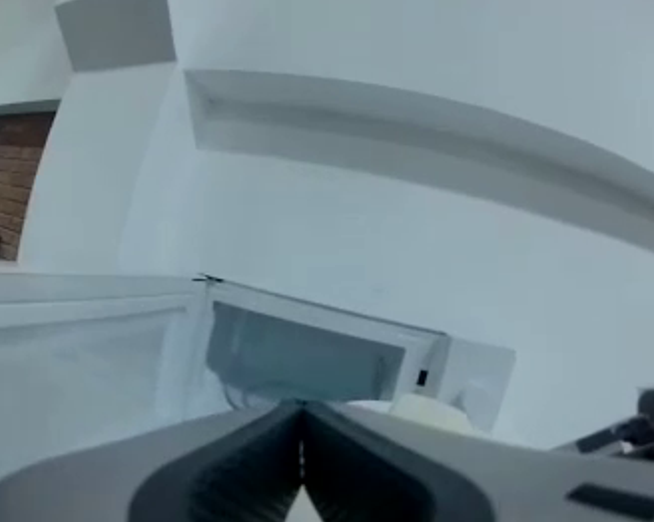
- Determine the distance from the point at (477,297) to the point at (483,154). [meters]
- Around 0.377 m.
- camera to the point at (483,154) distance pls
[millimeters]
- Estimated at 733 mm.
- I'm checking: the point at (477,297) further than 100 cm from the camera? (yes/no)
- No.
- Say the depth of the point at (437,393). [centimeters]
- Estimated at 36.3 cm.
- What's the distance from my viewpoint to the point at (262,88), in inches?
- About 27.0 in.
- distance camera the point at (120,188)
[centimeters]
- Roughly 59.4 cm.
